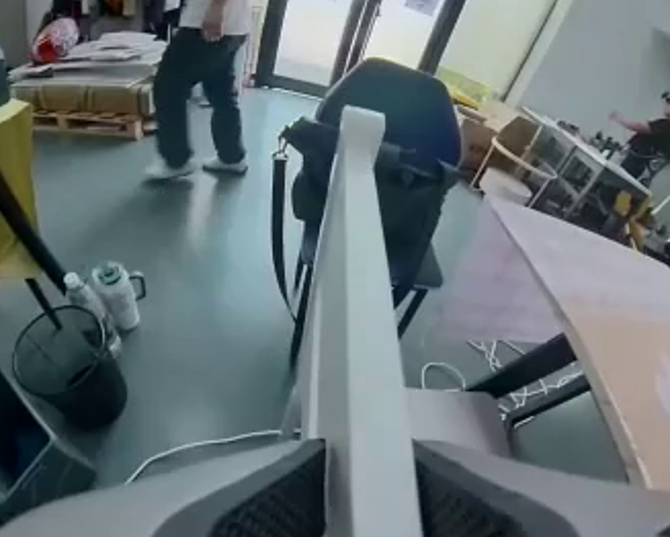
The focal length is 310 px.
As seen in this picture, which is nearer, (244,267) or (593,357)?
(593,357)

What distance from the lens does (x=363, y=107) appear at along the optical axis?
80.5 cm

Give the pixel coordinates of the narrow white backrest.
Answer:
(355, 363)

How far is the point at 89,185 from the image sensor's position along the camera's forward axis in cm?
137.1

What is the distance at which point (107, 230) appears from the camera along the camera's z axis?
1193mm

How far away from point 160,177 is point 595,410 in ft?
8.00

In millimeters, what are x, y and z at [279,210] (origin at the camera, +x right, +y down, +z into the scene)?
(-157, -166, 874)

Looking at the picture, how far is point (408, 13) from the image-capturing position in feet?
8.12

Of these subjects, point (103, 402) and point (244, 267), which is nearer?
point (103, 402)

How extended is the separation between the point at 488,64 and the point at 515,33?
0.45m

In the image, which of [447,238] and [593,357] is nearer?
[593,357]

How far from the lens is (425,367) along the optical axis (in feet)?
3.53

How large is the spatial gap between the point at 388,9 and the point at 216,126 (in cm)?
224.3

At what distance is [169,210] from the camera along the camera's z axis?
4.467 ft

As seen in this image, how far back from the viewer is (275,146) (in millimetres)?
2052

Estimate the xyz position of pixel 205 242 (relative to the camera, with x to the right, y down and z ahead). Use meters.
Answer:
(-0.544, -0.112, 1.271)

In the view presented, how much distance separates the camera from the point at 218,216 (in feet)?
4.62

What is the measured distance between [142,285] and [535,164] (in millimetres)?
3120

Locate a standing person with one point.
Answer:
(210, 5)
